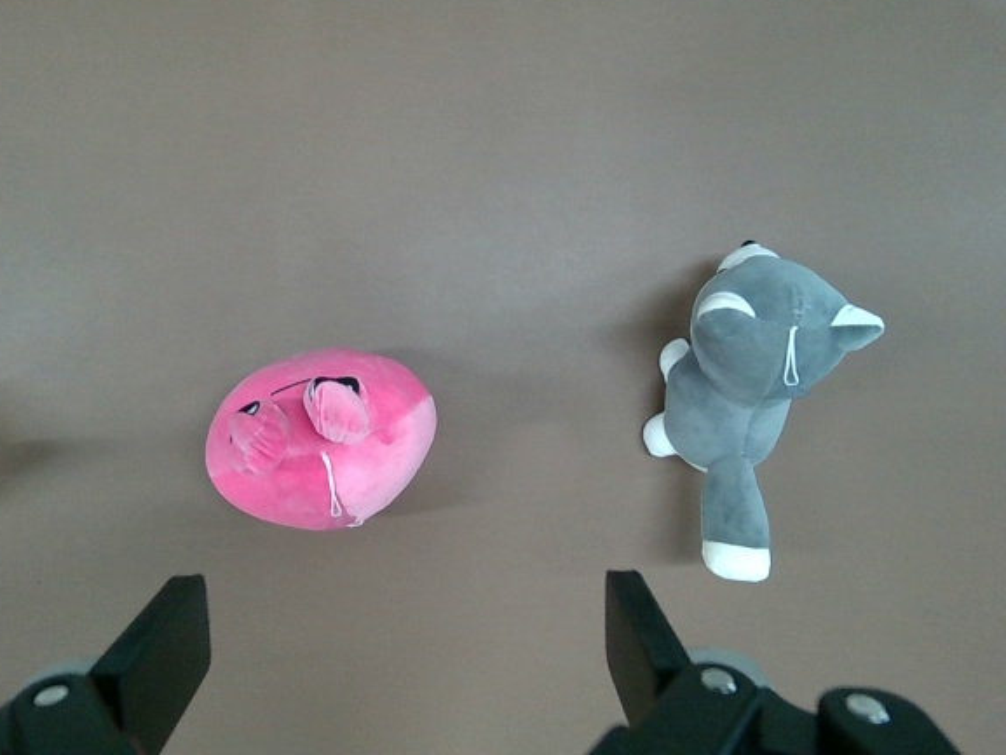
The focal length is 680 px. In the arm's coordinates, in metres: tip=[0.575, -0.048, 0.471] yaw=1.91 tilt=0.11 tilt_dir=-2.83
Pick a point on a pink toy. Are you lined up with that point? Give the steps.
Pink toy: at (321, 436)
Spot straight below the gripper: (434, 406)
Gap right in the image ≈ -0.080 m
Gap up in the image ≈ -0.010 m
Image right, in the arm's axes = (cos(yaw), sin(yaw)) = (cos(1.91), sin(1.91)) = (-0.333, 0.943)
Image up, in the arm's axes = (-sin(yaw), cos(yaw)) = (-0.943, -0.333)
Move = gap right · image right + gap up · image up = -0.080 · (-0.333, 0.943) + (-0.010) · (-0.943, -0.333) = (0.036, -0.072) m
New position = tip + move = (0.575, -0.048) + (0.036, -0.072) = (0.611, -0.120) m
Length of the move = √(0.036² + (-0.072)²) = 0.080 m
Lined up (within 0.02 m)? 0.080 ≥ 0.02, so no
